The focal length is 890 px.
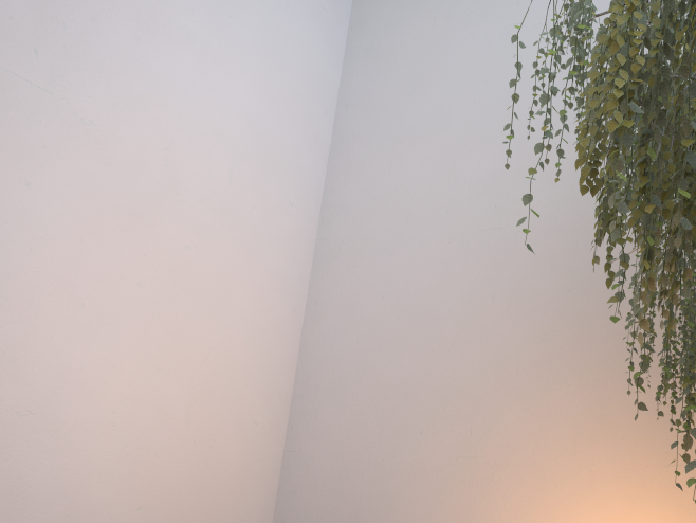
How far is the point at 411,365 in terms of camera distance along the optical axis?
11.3 ft

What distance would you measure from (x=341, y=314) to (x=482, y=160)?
0.83 meters

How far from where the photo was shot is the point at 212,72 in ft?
11.3

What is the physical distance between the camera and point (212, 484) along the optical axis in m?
3.32

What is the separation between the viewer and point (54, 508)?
2815 millimetres

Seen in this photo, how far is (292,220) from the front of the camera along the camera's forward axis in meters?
3.77

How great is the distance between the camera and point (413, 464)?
3304mm

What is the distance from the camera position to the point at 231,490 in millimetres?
3397

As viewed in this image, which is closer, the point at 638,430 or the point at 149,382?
the point at 638,430

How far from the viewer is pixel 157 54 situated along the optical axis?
325 centimetres

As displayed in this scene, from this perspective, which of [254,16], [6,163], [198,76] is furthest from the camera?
[254,16]

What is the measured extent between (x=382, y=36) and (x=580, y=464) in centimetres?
209

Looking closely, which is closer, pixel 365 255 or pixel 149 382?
pixel 149 382

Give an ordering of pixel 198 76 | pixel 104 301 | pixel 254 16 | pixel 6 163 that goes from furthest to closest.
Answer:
pixel 254 16, pixel 198 76, pixel 104 301, pixel 6 163

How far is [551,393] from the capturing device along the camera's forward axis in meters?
3.08

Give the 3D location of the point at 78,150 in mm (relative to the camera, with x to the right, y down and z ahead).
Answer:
(-767, -314, 2975)

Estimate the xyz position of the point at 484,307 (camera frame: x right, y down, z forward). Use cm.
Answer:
(50, 17, 334)

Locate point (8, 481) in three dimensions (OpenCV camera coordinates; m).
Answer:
(-0.89, 0.61, 2.71)

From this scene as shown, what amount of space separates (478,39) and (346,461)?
1773mm

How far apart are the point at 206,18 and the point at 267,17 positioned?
0.33m

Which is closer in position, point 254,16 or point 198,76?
point 198,76

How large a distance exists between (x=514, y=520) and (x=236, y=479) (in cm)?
105

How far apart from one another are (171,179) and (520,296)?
1.25 m
